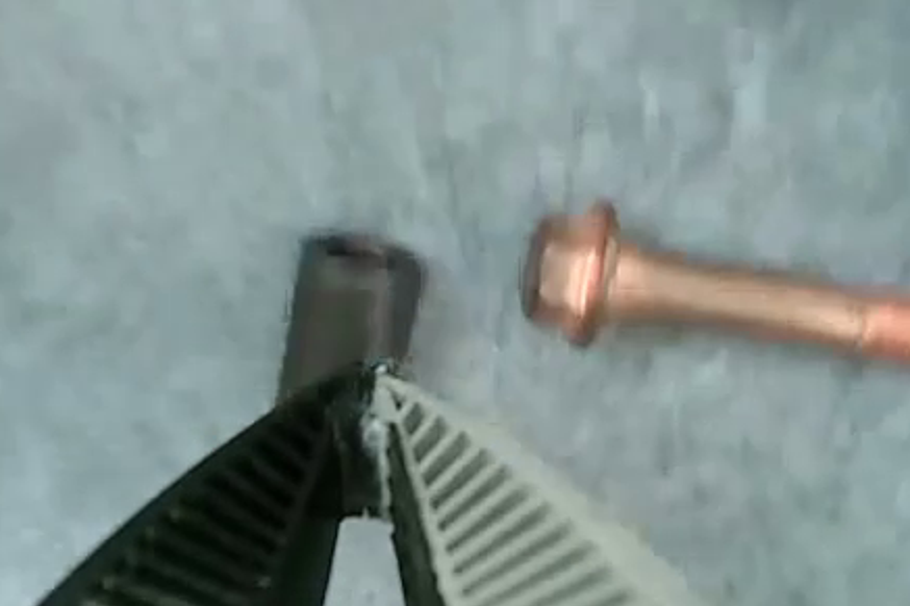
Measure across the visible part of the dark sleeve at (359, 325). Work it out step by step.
True span ≈ 1.8 cm
Edges: (290, 313), (411, 335)
Apparent span = √((411 - 290)² + (335 - 313)²) = 123 px
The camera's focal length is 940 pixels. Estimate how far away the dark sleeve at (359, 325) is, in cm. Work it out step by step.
Distance = focal length · true span / apparent span = 940 · 1.8 / 123 = 13.8 cm
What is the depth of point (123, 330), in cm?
14.9
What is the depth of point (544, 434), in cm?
14.8
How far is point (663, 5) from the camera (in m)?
0.126
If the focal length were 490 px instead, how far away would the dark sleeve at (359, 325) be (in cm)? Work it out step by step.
Distance = focal length · true span / apparent span = 490 · 1.8 / 123 = 7.2 cm
